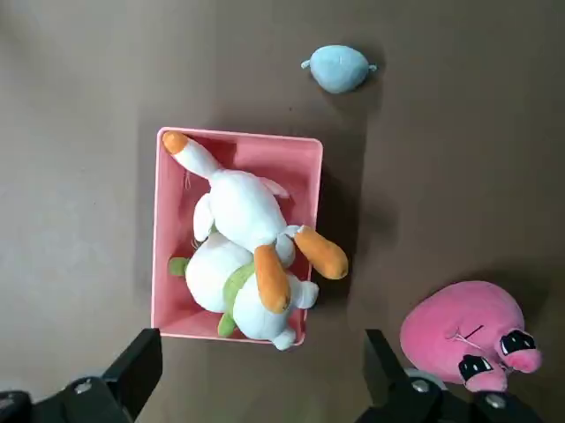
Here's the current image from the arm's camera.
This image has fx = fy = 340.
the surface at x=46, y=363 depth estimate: 648 millimetres
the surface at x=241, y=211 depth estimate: 487 millimetres
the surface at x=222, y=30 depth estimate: 570 millimetres
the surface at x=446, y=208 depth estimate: 608 millimetres
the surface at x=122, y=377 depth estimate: 106 millimetres
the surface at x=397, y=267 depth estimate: 622 millimetres
